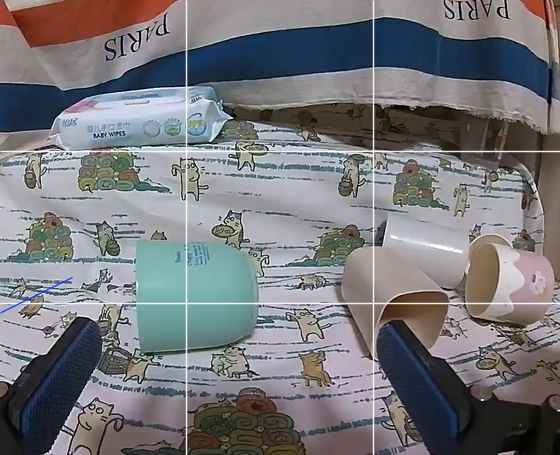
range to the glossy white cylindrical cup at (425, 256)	36.3 cm
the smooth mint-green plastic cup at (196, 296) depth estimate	21.6 cm
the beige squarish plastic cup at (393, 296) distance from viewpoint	23.5 cm
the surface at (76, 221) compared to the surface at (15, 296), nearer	the surface at (15, 296)
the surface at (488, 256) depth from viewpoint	30.8 cm
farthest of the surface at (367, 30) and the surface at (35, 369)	the surface at (367, 30)
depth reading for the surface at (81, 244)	36.0 cm
